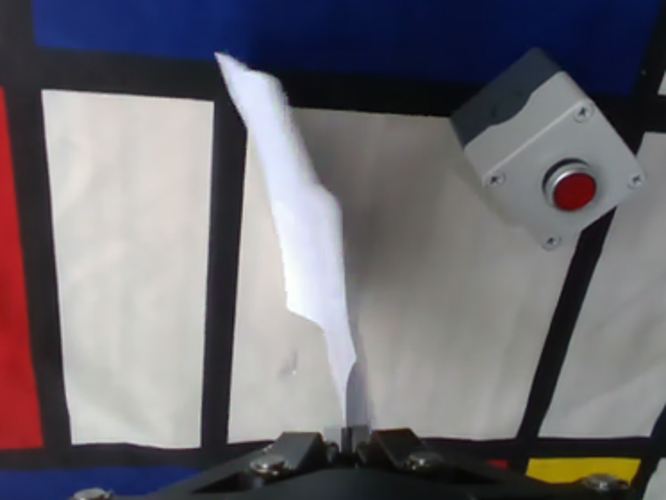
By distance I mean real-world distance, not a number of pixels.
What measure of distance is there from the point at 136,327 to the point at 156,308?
0.072 feet

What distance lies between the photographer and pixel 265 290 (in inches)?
22.66

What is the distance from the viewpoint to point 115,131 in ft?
1.618

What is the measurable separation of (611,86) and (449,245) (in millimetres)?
153

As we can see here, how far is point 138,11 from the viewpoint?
17.85 inches

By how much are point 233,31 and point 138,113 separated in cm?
7.7

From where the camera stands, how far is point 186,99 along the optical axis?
19.15 inches

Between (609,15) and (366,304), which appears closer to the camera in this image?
(609,15)

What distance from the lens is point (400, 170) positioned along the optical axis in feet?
1.747

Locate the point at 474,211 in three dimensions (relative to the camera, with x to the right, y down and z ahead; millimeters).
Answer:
(99, -27, 559)

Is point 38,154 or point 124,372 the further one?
point 124,372

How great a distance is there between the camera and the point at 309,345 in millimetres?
610

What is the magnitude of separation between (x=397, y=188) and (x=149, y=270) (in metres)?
0.177

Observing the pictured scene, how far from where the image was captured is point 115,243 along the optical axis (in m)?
0.539

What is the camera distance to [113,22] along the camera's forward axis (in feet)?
1.493

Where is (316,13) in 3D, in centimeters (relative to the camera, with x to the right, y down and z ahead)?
(-0.9, -13.8, 46.5)

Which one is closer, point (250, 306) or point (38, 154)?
point (38, 154)

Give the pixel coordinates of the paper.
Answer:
(304, 227)
